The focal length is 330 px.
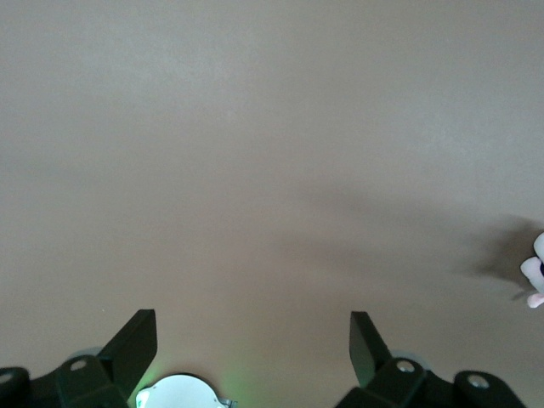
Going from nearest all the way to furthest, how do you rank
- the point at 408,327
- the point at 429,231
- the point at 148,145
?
the point at 148,145 < the point at 429,231 < the point at 408,327

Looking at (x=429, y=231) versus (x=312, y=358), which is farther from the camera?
(x=312, y=358)

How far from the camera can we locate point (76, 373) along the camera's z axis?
0.341ft

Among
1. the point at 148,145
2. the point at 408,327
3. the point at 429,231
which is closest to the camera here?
the point at 148,145

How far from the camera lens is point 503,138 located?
562mm

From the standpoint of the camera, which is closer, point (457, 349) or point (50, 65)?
point (50, 65)

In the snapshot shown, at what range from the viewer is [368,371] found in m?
0.121

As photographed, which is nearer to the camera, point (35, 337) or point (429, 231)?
point (429, 231)

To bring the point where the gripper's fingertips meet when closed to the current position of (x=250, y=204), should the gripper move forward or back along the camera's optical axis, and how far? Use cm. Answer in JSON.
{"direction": "forward", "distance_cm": 42.0}

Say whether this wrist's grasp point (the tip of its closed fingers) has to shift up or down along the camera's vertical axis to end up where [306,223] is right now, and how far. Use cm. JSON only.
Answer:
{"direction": "up", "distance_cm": 3.3}

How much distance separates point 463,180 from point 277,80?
368mm

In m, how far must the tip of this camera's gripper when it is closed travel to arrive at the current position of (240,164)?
0.430

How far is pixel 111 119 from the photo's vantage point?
55.1cm

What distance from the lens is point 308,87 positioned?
542 millimetres

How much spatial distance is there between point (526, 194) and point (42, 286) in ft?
2.975

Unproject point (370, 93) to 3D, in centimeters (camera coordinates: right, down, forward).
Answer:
(15.9, -19.0, 54.5)

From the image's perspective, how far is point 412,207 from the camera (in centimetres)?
58.8

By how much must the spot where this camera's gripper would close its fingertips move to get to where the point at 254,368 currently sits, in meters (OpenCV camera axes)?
(-0.030, 0.261, 0.495)

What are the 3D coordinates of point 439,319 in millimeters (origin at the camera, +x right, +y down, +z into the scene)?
(322, 217, 638)

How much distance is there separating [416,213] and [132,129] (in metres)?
0.517

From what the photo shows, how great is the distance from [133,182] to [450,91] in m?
0.562

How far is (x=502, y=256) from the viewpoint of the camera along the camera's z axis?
609 millimetres

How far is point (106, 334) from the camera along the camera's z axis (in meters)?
0.639

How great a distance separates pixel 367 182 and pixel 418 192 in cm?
9.4

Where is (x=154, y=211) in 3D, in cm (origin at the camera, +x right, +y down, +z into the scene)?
(-21.4, 0.6, 58.6)

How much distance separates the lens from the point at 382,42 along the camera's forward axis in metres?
0.528

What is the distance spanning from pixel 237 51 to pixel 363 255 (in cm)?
41.5
